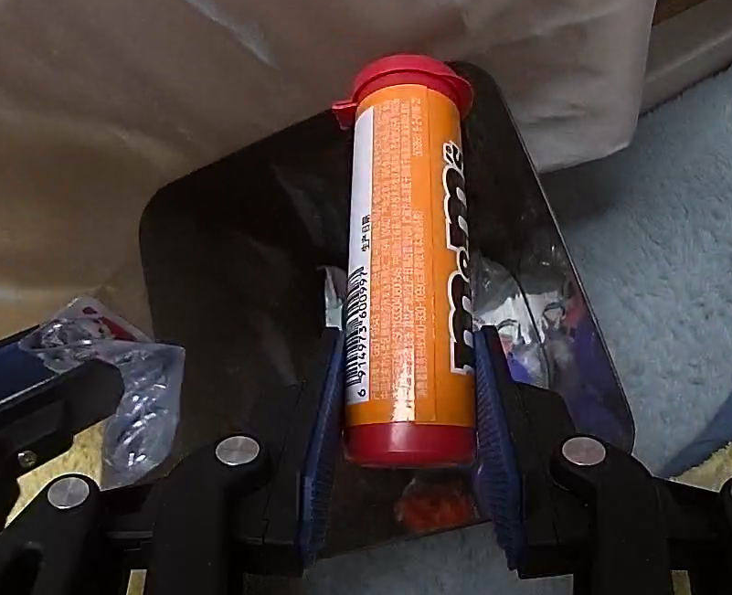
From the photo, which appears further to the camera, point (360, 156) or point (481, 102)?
point (481, 102)

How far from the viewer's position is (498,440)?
8.9cm

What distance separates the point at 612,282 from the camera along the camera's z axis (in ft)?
1.382

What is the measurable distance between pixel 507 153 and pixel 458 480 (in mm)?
135

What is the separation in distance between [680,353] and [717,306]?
0.049 meters

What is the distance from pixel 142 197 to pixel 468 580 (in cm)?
37.6

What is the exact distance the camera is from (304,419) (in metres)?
0.095

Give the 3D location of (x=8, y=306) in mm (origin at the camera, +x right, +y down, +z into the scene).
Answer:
(-199, 13, 270)

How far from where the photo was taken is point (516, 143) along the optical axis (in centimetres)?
22.5

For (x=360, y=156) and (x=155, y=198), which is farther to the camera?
(x=155, y=198)

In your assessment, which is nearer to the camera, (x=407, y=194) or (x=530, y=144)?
(x=407, y=194)

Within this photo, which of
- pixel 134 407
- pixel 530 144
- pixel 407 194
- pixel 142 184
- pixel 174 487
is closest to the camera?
pixel 174 487

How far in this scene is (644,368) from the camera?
1.318 feet

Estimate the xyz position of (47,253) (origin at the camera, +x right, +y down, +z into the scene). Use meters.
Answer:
(-0.163, -0.017, 0.254)

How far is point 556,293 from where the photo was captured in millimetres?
209

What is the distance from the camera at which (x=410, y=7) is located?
193 millimetres

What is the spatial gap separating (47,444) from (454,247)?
114 millimetres

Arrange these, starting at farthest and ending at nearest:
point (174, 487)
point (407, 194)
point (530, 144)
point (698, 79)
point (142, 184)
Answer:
point (698, 79), point (530, 144), point (142, 184), point (407, 194), point (174, 487)

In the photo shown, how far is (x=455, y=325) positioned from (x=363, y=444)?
3.0 cm

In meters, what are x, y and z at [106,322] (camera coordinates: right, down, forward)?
(-0.084, 0.010, 0.169)

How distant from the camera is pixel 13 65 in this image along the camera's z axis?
14.9 cm

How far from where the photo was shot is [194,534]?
6.8cm

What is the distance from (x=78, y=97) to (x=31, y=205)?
6.9 cm
